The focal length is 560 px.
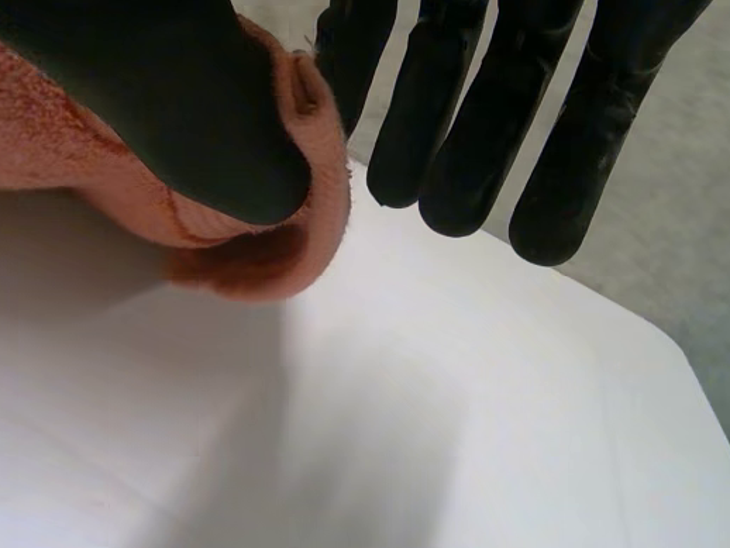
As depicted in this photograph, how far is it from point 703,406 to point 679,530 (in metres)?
0.224

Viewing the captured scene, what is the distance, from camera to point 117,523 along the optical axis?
7.60 inches

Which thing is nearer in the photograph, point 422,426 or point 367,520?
point 367,520

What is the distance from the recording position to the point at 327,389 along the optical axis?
0.299 m

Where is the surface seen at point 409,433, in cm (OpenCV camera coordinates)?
(2.4, 8.4, 29.7)

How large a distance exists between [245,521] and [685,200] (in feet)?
1.947

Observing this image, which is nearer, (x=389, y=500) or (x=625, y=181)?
(x=389, y=500)

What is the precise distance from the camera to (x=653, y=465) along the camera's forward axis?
0.379m

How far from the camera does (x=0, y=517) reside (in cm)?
17.9

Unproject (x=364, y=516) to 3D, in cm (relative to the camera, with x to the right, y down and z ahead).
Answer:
(0.0, 10.3, 23.9)

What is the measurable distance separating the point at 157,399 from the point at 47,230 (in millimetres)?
129

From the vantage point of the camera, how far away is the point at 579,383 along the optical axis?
432mm

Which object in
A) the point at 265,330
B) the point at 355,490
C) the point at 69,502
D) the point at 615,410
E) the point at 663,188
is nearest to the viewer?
the point at 69,502

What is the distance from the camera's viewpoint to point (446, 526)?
0.835 ft

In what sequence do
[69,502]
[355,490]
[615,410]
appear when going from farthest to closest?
[615,410], [355,490], [69,502]

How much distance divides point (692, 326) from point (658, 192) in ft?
0.556

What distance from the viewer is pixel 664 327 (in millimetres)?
663

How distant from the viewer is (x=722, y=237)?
0.611m

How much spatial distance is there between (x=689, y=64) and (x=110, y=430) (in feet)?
2.056

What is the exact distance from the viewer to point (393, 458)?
0.907 feet

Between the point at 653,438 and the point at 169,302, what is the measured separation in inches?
13.97

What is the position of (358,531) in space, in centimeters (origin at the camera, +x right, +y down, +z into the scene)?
(-0.3, 10.5, 23.1)

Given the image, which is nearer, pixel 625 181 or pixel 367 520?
pixel 367 520
